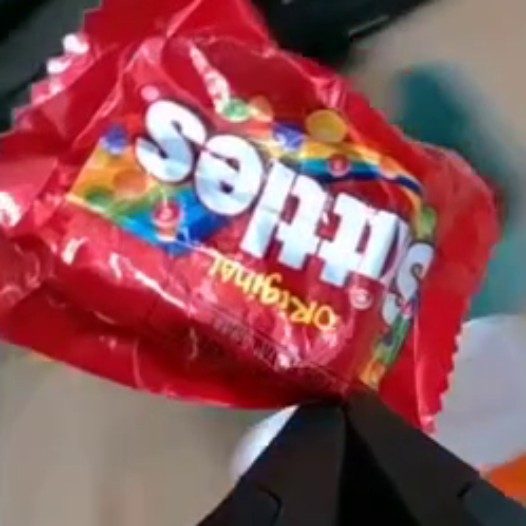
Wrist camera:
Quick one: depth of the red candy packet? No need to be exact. 10 centimeters
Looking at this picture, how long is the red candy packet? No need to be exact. 8 centimeters
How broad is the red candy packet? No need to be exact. 5 centimeters
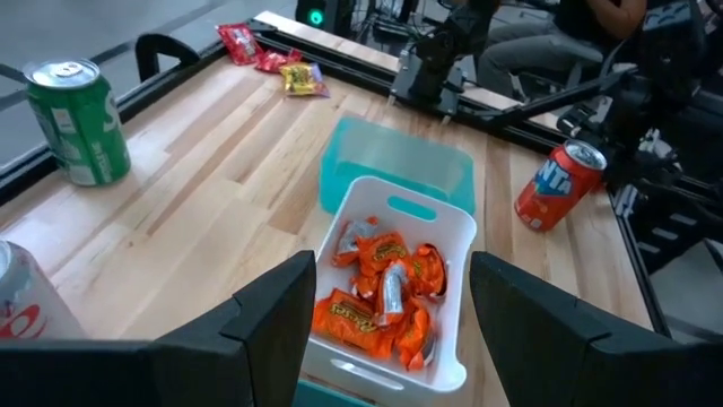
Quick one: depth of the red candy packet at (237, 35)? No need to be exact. 66 centimeters
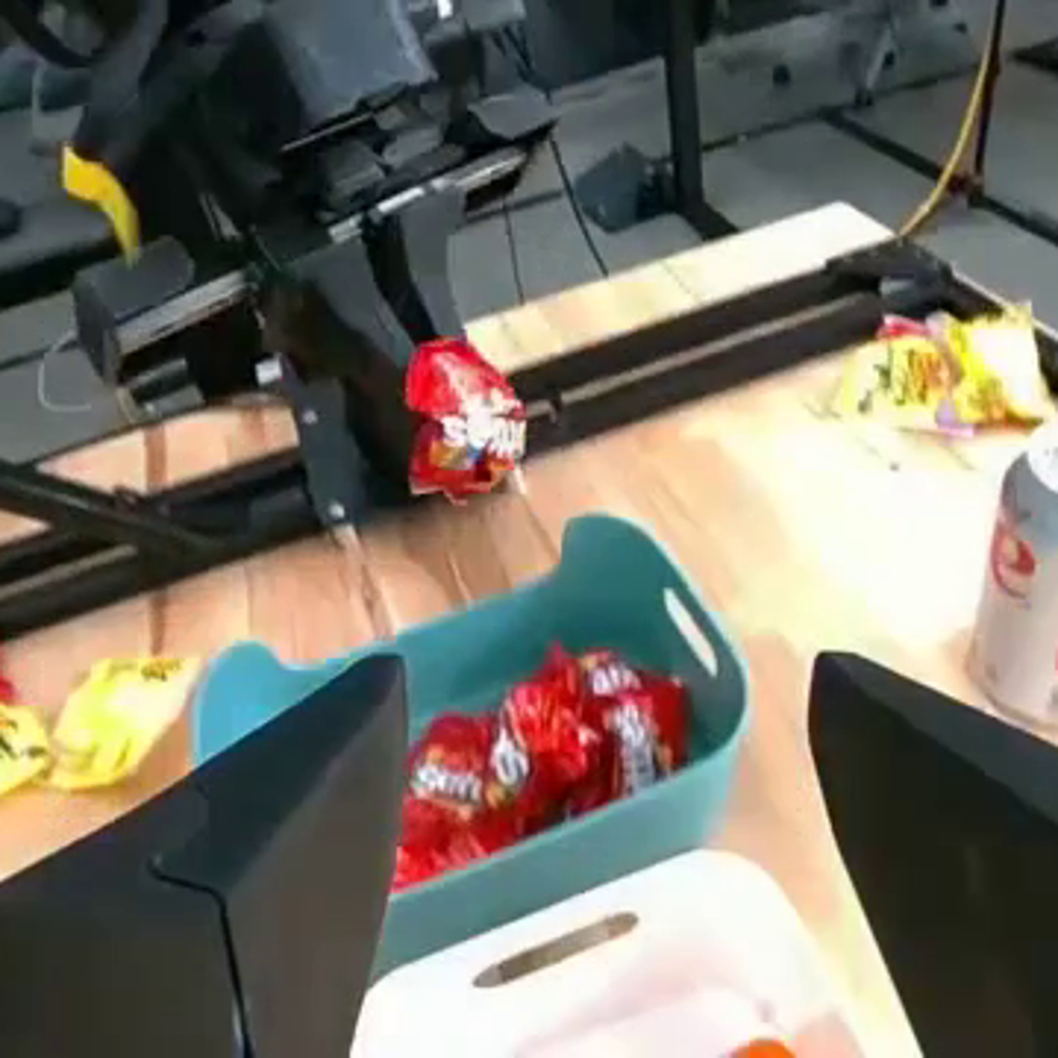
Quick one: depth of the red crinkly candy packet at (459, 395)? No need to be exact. 33 centimeters
